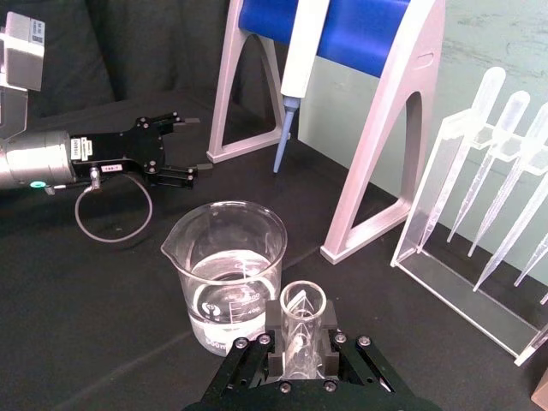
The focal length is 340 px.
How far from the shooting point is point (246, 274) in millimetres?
333

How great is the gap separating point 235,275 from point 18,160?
0.799 feet

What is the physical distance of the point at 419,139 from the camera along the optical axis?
378 mm

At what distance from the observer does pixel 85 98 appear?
71.4cm

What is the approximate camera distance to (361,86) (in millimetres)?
824

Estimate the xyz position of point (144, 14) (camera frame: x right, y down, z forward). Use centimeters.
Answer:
(-27.1, -40.5, 70.4)

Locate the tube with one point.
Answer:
(304, 329)

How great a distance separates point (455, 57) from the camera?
63.3cm

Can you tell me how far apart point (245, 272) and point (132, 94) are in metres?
0.629

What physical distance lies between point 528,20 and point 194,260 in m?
0.630

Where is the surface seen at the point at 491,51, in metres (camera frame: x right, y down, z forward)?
(0.382, -0.270, 0.584)

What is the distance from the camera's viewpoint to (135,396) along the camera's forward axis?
0.936 ft

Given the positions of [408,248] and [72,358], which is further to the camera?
[408,248]

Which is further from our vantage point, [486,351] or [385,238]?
[385,238]

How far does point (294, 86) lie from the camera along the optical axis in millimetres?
371

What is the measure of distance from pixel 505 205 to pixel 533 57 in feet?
0.900

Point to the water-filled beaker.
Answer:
[227, 274]

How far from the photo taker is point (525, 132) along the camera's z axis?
1.929 feet

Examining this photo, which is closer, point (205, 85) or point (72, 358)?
point (72, 358)
